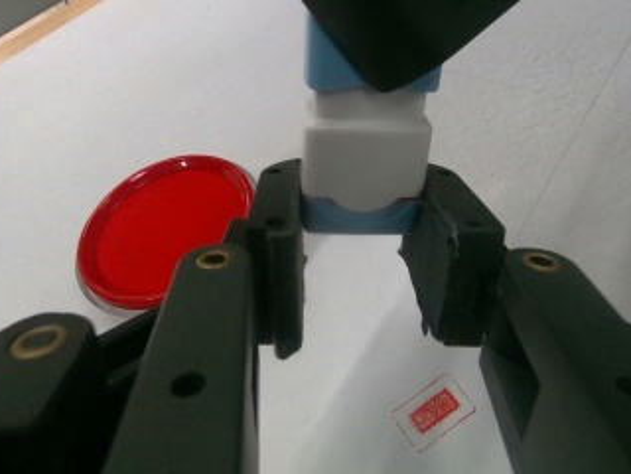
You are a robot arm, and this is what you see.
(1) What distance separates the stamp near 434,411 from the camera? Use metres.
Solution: 0.128 m from the camera.
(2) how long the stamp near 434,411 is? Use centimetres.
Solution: Around 2.2 cm, longest side.
